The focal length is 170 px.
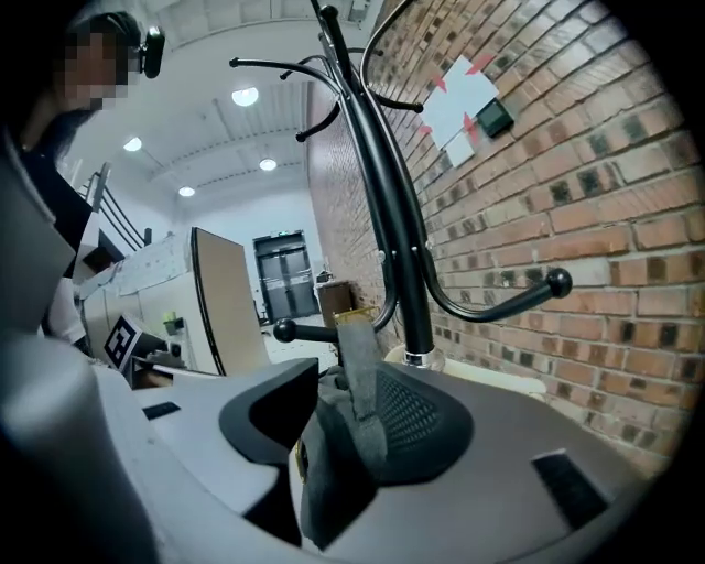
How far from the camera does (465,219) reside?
0.466 meters

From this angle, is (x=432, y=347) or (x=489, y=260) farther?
(x=489, y=260)

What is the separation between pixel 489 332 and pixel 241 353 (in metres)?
1.955

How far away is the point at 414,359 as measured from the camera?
0.541 feet

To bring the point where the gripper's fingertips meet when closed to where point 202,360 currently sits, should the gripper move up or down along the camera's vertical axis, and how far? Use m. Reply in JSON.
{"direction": "down", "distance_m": 0.617}

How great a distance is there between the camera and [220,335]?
1.226m

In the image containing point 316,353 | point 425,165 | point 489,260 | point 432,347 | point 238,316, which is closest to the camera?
point 432,347

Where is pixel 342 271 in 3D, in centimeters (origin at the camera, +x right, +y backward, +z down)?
(-12.3, -266.5, -14.8)

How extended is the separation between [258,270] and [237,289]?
317.6 cm

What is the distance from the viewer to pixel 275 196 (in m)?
4.656

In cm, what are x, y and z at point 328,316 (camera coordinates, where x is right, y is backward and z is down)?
(-26.0, -203.8, 45.0)

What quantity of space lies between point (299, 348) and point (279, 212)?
4.029 m

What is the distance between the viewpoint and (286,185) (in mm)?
4742

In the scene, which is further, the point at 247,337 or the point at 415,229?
the point at 247,337

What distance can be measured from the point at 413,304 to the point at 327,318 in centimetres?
195.7

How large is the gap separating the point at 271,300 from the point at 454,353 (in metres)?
4.846

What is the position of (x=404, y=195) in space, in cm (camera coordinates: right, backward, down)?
(5.5, -15.2, -8.6)

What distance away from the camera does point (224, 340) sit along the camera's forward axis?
1.249m

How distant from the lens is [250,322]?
1.790 m

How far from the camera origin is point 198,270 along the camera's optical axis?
3.645 feet

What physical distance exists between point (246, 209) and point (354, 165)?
4.675m

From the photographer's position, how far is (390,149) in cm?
15.2

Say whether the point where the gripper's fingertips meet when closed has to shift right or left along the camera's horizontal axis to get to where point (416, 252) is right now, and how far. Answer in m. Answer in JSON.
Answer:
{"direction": "right", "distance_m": 0.073}

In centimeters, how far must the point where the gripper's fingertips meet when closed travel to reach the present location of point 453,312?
11.2

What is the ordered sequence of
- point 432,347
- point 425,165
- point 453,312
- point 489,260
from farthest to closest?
point 425,165
point 489,260
point 432,347
point 453,312

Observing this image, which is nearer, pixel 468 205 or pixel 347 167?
pixel 468 205

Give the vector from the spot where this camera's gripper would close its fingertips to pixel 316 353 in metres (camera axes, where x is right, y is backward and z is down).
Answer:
(-0.526, -2.435, 1.120)
